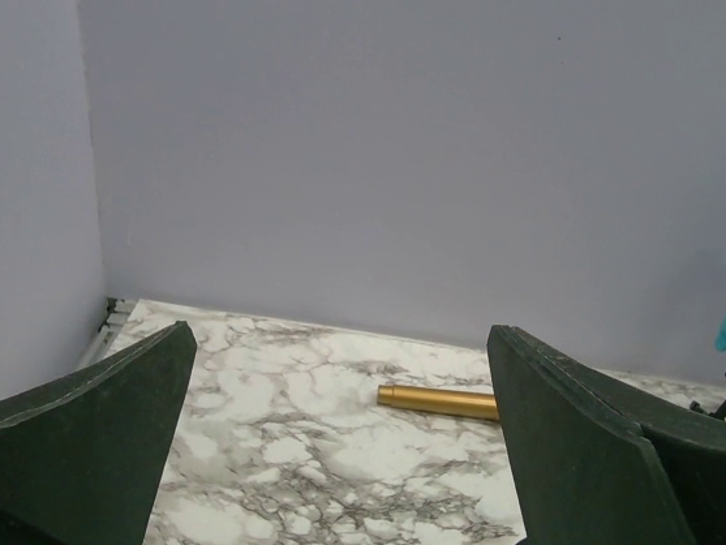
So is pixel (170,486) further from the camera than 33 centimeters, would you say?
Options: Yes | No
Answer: Yes
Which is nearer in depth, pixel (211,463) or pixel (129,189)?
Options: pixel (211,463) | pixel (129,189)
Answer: pixel (211,463)
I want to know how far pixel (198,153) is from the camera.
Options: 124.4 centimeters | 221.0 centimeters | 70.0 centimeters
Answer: 70.0 centimeters
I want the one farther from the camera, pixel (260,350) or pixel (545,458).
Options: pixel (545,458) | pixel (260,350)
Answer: pixel (260,350)
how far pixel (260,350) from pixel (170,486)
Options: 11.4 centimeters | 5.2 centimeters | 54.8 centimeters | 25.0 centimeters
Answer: 25.0 centimeters
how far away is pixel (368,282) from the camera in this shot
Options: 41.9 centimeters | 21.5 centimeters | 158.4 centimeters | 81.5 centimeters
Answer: 81.5 centimeters
